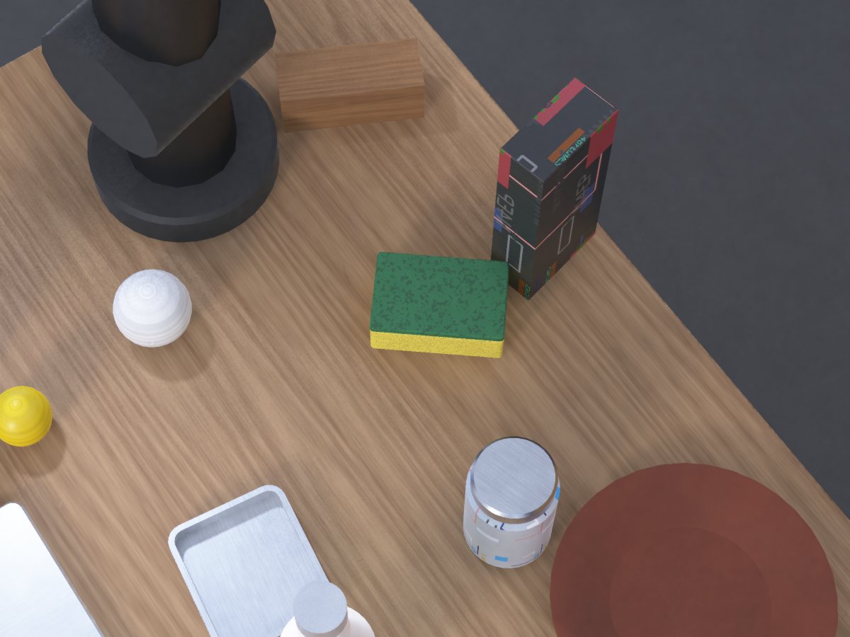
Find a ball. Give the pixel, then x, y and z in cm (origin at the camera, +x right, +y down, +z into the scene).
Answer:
(24, 416), at (-28.0, 6.8, 123.9)

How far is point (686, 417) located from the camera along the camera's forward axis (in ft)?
4.217

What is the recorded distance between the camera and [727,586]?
122.6cm

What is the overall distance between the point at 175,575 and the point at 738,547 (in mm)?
392

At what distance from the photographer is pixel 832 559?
1239mm

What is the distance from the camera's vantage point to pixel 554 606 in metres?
1.203

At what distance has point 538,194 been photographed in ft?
3.886

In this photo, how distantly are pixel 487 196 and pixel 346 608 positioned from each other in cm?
46.6

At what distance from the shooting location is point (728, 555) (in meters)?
1.236

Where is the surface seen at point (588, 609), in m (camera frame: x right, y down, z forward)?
(0.111, 0.198, 1.212)

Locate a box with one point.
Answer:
[552, 185]

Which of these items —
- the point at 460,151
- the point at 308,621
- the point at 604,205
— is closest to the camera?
the point at 308,621

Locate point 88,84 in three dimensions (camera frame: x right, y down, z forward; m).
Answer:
(-0.228, -0.159, 1.205)

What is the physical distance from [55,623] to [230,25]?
422 mm

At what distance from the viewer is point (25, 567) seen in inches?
48.08

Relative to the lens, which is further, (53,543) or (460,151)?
(460,151)

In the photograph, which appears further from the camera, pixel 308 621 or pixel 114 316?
pixel 114 316

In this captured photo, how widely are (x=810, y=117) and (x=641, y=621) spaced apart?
1.154 metres

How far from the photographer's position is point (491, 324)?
1.277 metres
